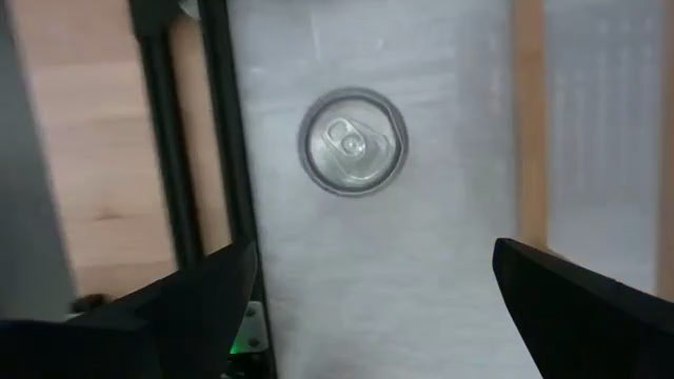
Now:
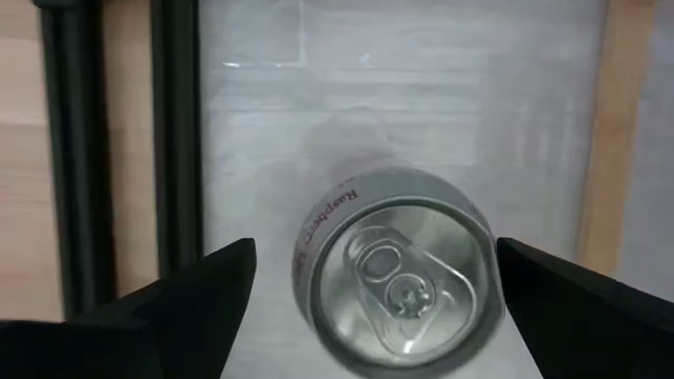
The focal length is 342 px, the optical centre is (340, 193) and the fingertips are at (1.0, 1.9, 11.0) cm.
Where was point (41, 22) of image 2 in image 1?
[139, 48]
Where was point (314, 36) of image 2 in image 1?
[325, 31]
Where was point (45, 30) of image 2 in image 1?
[142, 53]
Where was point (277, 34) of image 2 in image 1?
[287, 36]
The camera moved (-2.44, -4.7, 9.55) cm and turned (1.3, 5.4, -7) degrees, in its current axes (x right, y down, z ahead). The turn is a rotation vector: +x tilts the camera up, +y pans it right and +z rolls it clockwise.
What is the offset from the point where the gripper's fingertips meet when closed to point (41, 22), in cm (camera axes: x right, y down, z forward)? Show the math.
Match in image 1: (139, 48)
Lens distortion: small
Corrected for the turn = (139, 48) rotated by (-1.3, -5.4, 7) degrees = (116, 22)
Disparity in x = 116 − 41 = 75 px
Pixels from centre = 116 − 340 = -224 px
Depth = (focal length × move right − pixels from centre × move ahead) ÷ disparity = (342 × (-2.44) − (-224) × 9.55) ÷ 75 = (-834.48 − (-2139.2)) ÷ 75 = 1304.72 ÷ 75 = 17.4 cm
Right of the camera ≈ -15.4 cm
Down from the camera ≈ -8.7 cm
From the fingertips = (right, down, depth) − fingertips = (-15.4, -8.7, 17.4) − (1.0, 1.9, 11.0) = (-16.4, -10.6, 6.4) cm
Would the fingertips close on that exact spot? no
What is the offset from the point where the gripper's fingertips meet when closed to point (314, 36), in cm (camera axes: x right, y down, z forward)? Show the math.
Match in image 1: (325, 31)
Lens distortion: small
Corrected for the turn = (325, 31) rotated by (-1.3, -5.4, 7) degrees = (312, 37)
Disparity in x = 312 − 314 = -2 px, too small to triangulate
Depth ≈ 19.5 cm
Right of the camera = (x − centre x) × depth ÷ focal length = (314 − 340) × 19.5 ÷ 342 = -1.5 cm
Down from the camera = (y − centre y) × depth ÷ focal length = (36 − 193) × 19.5 ÷ 342 = -9.0 cm
From the fingertips = (right, down, depth) − fingertips = (-1.5, -9.0, 19.5) − (1.0, 1.9, 11.0) = (-2.5, -10.9, 8.5) cm
Would the fingertips close on that exact spot? no
